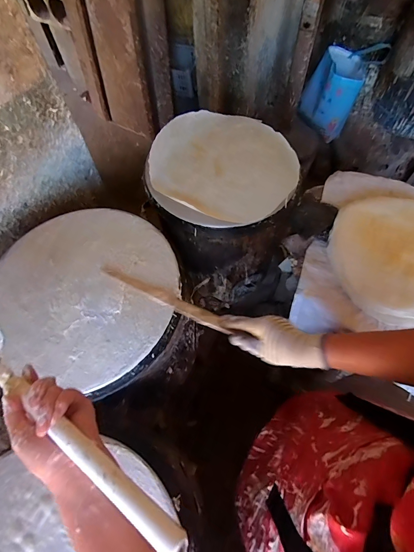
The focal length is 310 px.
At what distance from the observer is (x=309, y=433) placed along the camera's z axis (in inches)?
23.38

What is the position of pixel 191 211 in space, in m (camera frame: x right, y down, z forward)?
(-0.033, -0.148, 0.687)

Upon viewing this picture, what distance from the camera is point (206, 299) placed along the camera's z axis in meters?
1.12

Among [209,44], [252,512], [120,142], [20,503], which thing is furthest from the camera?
[120,142]

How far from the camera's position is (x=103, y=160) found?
193.7 centimetres

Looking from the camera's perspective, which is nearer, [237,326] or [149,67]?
[237,326]

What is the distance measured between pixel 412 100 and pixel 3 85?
1.64 meters

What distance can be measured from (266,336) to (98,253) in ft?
1.25

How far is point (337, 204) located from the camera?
0.97m

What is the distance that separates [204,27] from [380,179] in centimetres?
100.2

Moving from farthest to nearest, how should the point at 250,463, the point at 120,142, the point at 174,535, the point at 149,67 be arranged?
the point at 120,142, the point at 149,67, the point at 250,463, the point at 174,535

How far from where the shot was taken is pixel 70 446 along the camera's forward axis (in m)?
0.32

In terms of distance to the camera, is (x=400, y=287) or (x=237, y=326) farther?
(x=400, y=287)

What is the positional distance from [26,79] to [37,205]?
0.30m

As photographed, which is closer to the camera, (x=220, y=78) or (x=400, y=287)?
(x=400, y=287)

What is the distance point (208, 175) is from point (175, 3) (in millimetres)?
1448

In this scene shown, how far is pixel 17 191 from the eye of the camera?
0.74m

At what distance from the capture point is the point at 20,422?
357 mm

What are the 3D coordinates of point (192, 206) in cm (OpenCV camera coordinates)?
(-3.1, -15.8, 68.4)

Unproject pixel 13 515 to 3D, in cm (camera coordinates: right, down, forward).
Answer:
(-26.8, 32.8, 49.0)

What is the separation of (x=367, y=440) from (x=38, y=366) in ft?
1.70

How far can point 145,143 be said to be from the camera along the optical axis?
2018 millimetres

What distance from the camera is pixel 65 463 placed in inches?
12.65
